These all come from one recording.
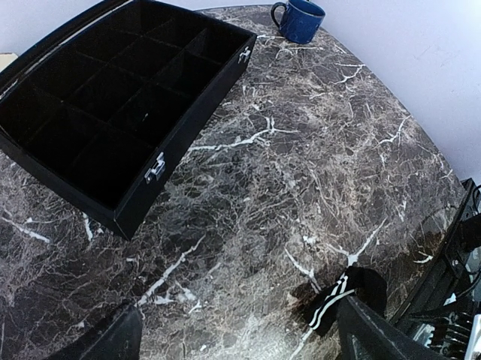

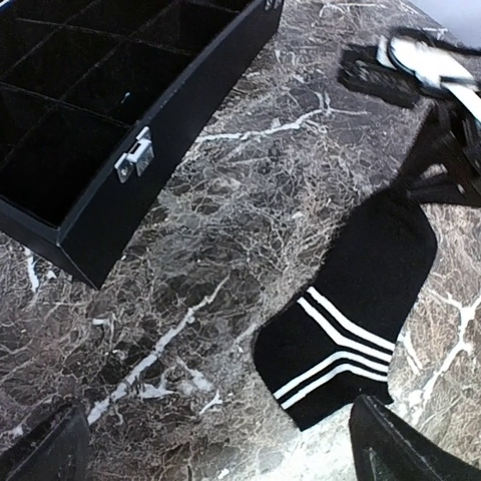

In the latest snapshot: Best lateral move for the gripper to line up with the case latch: left.
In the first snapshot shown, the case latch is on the left.
